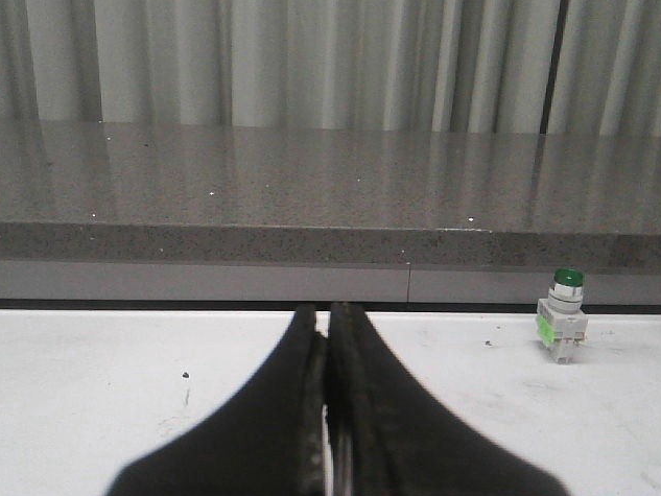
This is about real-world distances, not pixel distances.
The distance of the point at <516, 440> from the point at <508, 382> is about 3 in.
Relative to the camera, the point at <37, 91> sits at a depth of 41 in.
The distance between the lens and the point at <520, 378> is 18 in.
Along the camera's viewing axis, the point at <121, 227> is 20 in out.
